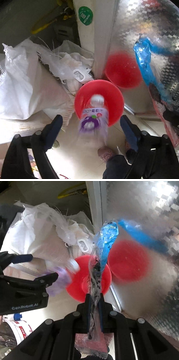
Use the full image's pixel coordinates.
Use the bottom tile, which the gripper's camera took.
Query: If I'm looking through this camera, how far away is the surface at [105, 211]? Roughly is fine.
Result: 17 cm
Query: how far is it the surface at [53, 260] to the surface at [146, 216]
Roughly is fine.
Result: 49 cm
Query: Which of the surface at [53, 260] and the surface at [146, 216] is at the front, depth-wise?
Result: the surface at [146, 216]
Query: how about the surface at [28, 256], is it farther than 9.7 cm from the camera
Result: yes
